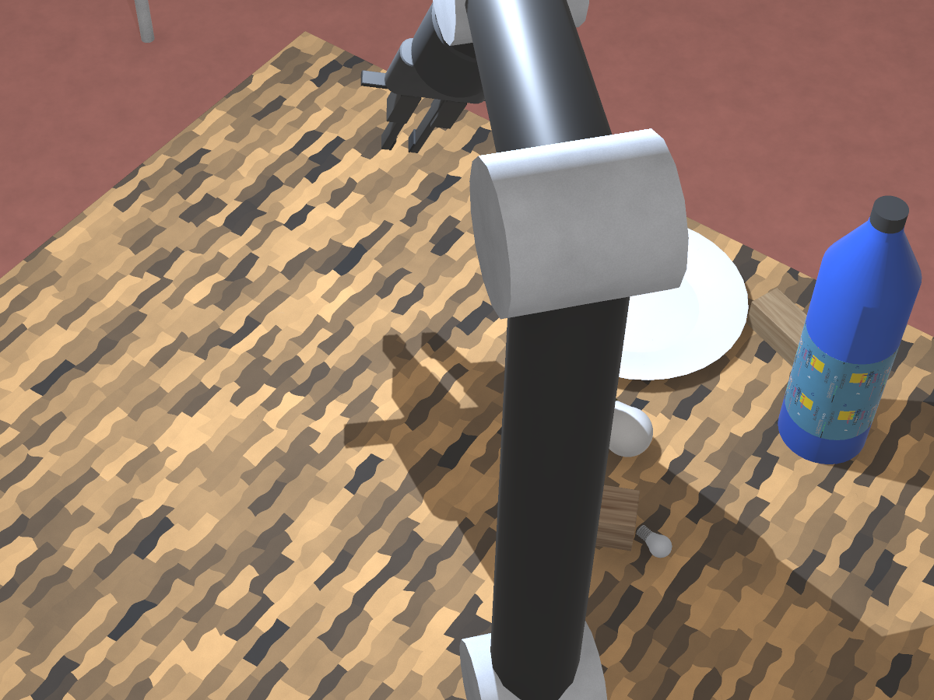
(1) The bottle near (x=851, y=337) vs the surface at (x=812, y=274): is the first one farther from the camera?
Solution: no
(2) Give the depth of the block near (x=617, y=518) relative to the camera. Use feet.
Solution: 4.8 feet
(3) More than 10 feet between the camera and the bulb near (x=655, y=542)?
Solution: no
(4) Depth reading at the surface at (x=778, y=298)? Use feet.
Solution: 5.4 feet
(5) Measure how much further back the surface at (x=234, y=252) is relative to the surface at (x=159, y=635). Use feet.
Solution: 1.0 feet
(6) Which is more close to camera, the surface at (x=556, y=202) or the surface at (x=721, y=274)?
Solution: the surface at (x=556, y=202)
